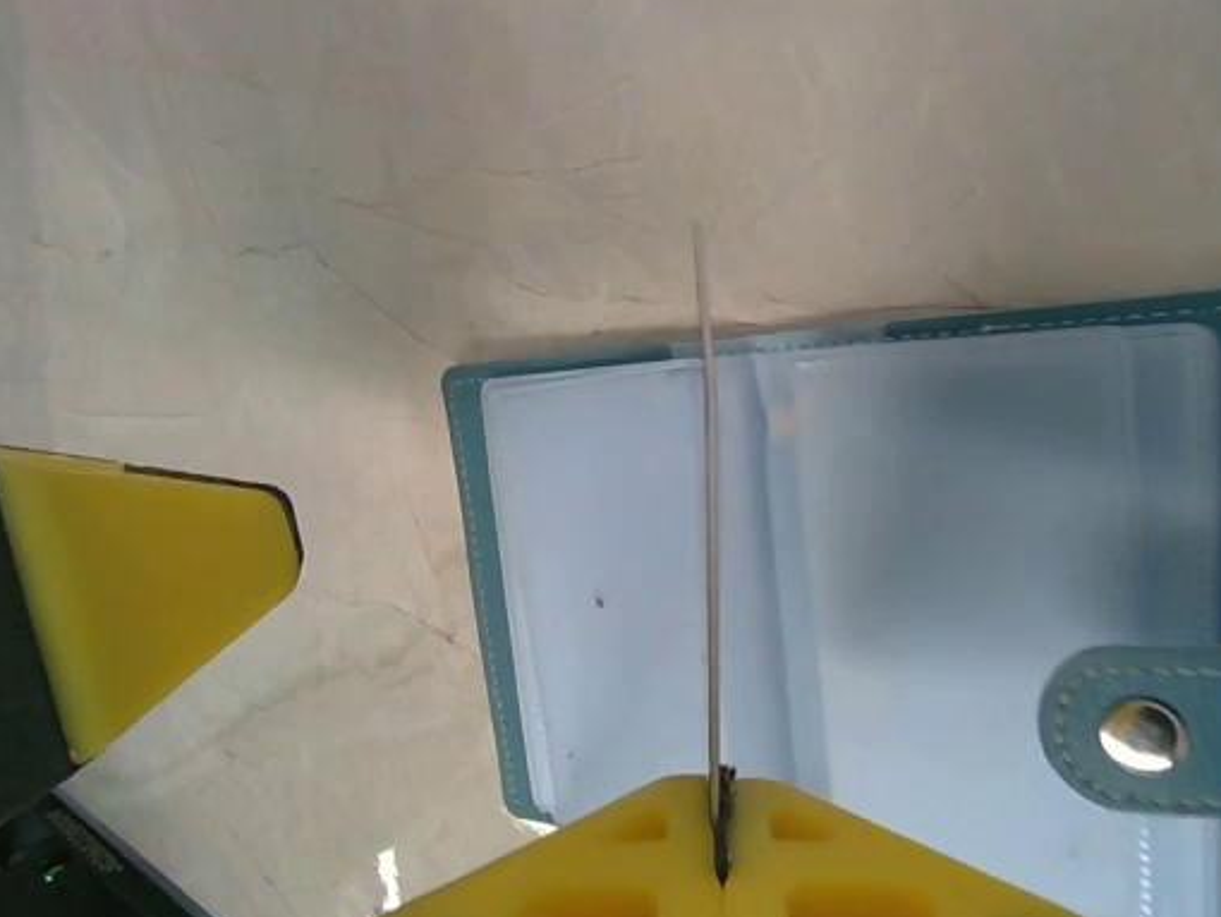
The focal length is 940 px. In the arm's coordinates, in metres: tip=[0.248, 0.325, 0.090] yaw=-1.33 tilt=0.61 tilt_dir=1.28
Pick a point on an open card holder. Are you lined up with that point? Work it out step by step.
Open card holder: pixel (982, 547)
Going straight down, the gripper lands at: (942, 634)
Offset right in the picture ≈ 0.007 m
Offset up in the picture ≈ 0.015 m
Picture right, in the arm's axes = (cos(yaw), sin(yaw)) = (cos(-1.33), sin(-1.33)) = (0.238, -0.971)
Picture up, in the arm's axes = (-sin(yaw), cos(yaw)) = (0.971, 0.238)
Move = offset right × picture right + offset up × picture up = 0.007 × (0.238, -0.971) + 0.015 × (0.971, 0.238) = (0.016, -0.003) m
Target = tip + move = (0.248, 0.325) + (0.016, -0.003) = (0.264, 0.322) m
Length of the move = √(0.016² + (-0.003)²) = 0.016 m
Lined up (within 0.02 m)? 0.016 < 0.02, so yes
